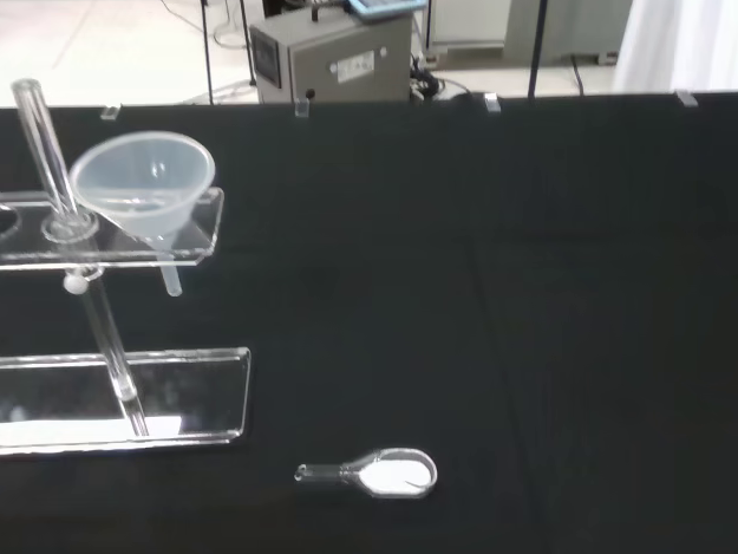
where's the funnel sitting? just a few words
in the clear rack's top shelf
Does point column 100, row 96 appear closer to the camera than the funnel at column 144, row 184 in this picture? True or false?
False.
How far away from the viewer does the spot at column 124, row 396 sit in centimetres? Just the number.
60.5
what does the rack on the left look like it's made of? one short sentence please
it seems to be made of clear plastic, probably acrylic.
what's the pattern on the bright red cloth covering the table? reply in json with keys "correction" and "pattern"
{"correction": "the table covering is black, not bright red", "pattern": "plain"}
